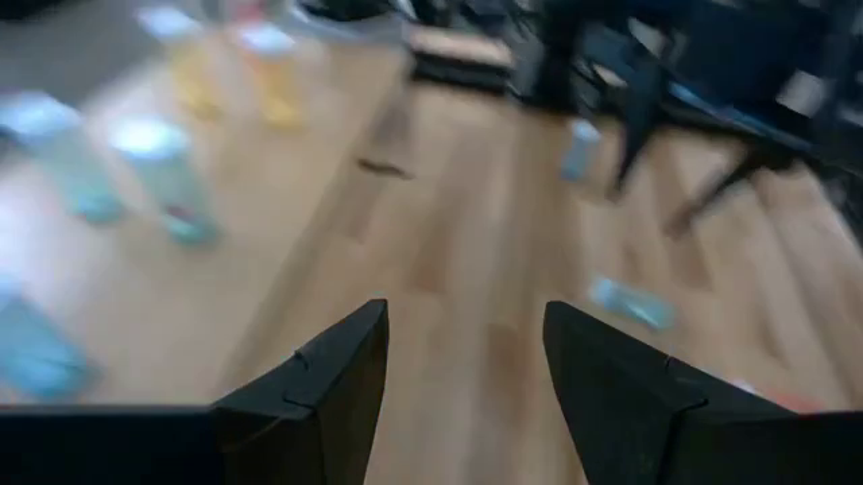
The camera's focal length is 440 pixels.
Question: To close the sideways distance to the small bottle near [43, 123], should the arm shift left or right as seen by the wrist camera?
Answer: left

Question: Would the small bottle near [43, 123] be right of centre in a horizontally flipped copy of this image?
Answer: yes

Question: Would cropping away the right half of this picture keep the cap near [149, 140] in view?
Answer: yes

